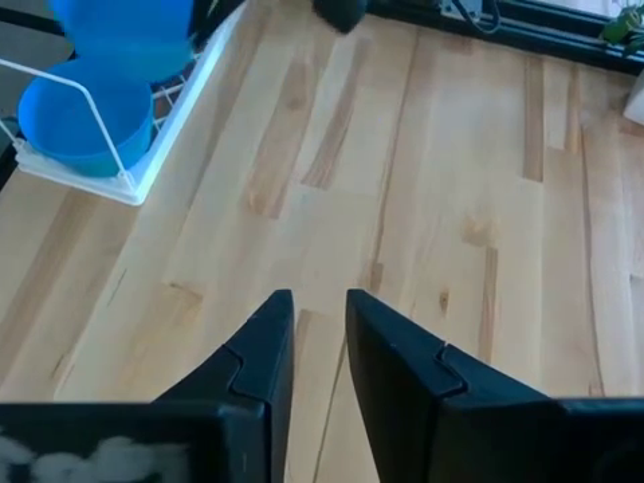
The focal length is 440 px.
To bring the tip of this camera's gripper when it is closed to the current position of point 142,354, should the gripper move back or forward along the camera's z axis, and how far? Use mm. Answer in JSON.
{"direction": "forward", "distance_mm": 251}

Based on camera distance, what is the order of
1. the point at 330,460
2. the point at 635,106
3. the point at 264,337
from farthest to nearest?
the point at 635,106
the point at 330,460
the point at 264,337

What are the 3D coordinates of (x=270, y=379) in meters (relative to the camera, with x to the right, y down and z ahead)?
(-0.008, 0.020, 0.064)

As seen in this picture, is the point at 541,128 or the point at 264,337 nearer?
the point at 264,337

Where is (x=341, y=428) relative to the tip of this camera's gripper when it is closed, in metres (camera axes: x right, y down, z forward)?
(0.013, 0.135, 0.249)

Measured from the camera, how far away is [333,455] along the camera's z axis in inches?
13.74

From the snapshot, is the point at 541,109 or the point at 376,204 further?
the point at 541,109

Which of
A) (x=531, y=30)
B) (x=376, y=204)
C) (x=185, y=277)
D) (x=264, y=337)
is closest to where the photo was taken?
(x=264, y=337)

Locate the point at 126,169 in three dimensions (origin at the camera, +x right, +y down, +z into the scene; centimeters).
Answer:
(-18.9, -6.9, 40.8)

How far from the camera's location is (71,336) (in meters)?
0.358

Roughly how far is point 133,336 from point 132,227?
0.106 meters

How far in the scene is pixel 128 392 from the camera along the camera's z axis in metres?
0.347

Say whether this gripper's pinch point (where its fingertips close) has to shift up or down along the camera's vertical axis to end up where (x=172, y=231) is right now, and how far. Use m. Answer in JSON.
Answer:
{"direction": "up", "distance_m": 0.028}

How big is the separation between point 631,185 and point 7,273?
0.643 metres

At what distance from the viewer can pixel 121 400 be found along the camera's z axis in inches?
13.52

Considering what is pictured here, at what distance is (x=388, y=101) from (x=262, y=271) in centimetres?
25.7

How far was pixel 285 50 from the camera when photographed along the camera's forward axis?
0.531m

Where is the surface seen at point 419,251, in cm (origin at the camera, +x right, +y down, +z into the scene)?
(9.4, 1.0, 43.6)

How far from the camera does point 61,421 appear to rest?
0.107 ft

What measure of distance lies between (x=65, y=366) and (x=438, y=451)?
375 millimetres

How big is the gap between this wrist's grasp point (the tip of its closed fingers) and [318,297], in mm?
295

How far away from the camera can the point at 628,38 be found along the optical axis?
52.6 centimetres

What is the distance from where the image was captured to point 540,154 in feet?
1.662

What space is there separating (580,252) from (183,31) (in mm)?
425

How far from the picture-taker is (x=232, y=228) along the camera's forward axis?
16.57 inches

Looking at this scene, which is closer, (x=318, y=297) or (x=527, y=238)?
(x=318, y=297)

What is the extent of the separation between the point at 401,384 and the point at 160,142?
0.423 meters
